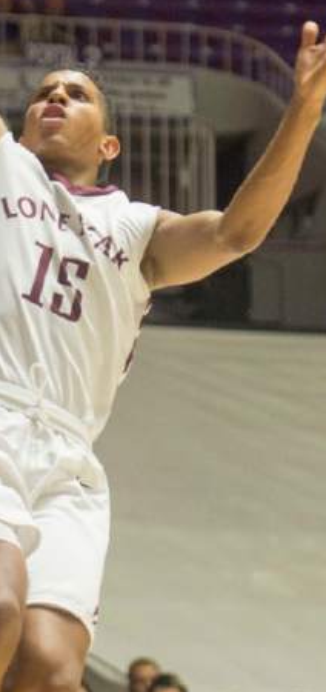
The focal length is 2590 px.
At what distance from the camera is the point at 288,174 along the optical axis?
17.7 ft

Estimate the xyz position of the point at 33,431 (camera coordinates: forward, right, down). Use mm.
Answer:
(5176, -260, 170)

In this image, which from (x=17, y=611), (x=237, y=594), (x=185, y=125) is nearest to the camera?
(x=17, y=611)

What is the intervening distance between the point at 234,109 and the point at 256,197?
14845mm

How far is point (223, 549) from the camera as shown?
52.0ft

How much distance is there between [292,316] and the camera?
18980 millimetres

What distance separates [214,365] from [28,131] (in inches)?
484

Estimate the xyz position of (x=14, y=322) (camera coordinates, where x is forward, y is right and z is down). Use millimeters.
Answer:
(5280, -302, -49)

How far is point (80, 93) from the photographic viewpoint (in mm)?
5611

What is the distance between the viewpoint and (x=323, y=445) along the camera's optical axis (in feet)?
56.6

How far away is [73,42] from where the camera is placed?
19600 mm

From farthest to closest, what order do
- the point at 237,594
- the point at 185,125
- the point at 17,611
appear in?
the point at 185,125, the point at 237,594, the point at 17,611

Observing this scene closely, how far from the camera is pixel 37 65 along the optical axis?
18388mm

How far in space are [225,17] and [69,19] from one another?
2.96 meters

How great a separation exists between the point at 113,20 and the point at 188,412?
4154 millimetres

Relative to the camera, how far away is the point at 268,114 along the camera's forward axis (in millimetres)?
20215

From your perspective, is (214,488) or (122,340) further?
(214,488)

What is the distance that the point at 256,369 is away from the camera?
59.0 feet

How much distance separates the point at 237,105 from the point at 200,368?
316cm

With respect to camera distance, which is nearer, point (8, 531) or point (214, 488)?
point (8, 531)

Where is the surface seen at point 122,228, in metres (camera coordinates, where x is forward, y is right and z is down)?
(5.54, -0.09, -0.25)

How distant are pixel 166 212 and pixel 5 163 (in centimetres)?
45

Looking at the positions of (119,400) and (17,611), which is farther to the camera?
(119,400)
